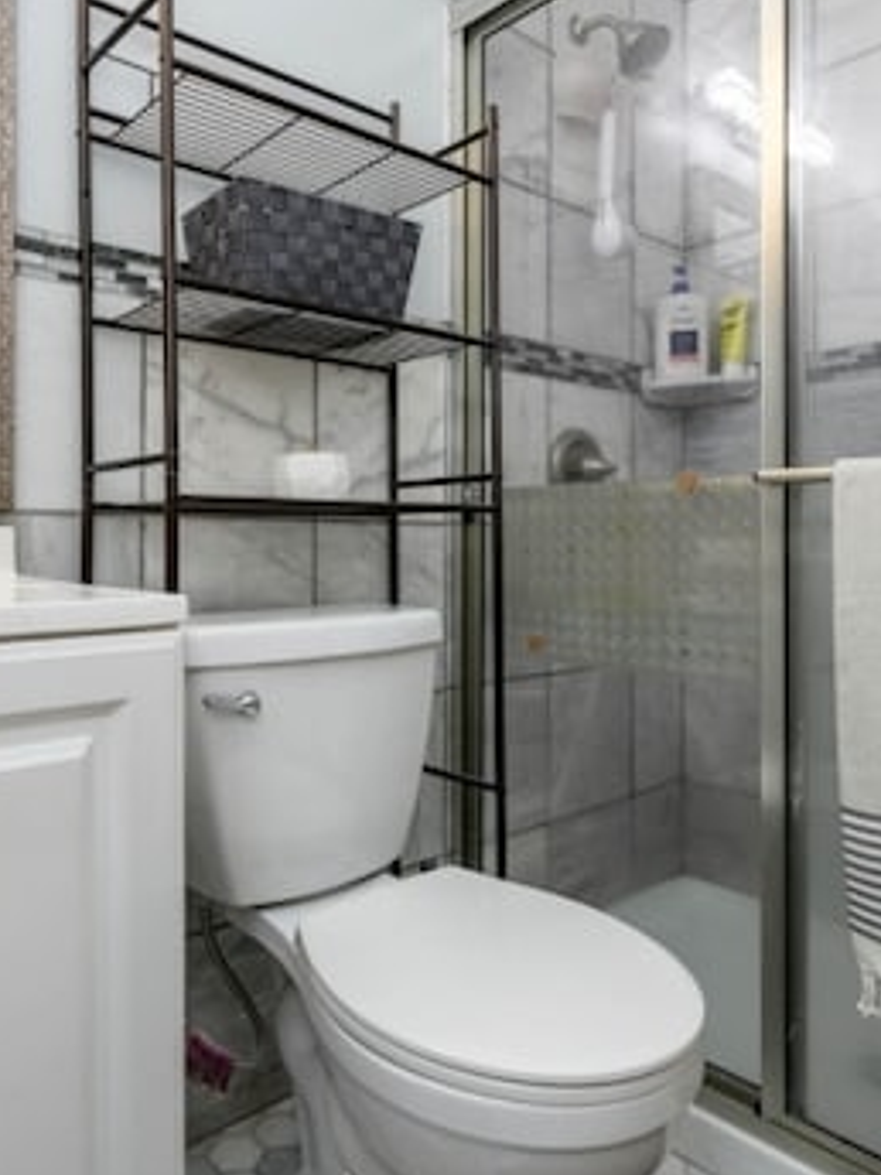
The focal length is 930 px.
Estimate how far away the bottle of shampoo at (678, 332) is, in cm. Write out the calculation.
Opposite edges: (682, 265), (682, 383)
True size ~ 20.1 cm
Size in pixels = 383 - 265 = 118 px
Distance = focal length * true size / size in pixels = 930 * 20.1 / 118 = 158.4 cm
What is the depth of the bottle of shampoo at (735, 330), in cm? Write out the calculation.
Opposite edges: (736, 295), (734, 376)
True size ~ 12.8 cm
Size in pixels = sqrt((736 - 734)**2 + (376 - 295)**2) = 81 px
Distance = focal length * true size / size in pixels = 930 * 12.8 / 81 = 147.0 cm
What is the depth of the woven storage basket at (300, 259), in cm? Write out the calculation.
Opposite edges: (182, 223), (413, 274)
True size ~ 33.2 cm
Size in pixels = sqrt((413 - 182)**2 + (274 - 223)**2) = 237 px
Distance = focal length * true size / size in pixels = 930 * 33.2 / 237 = 130.3 cm
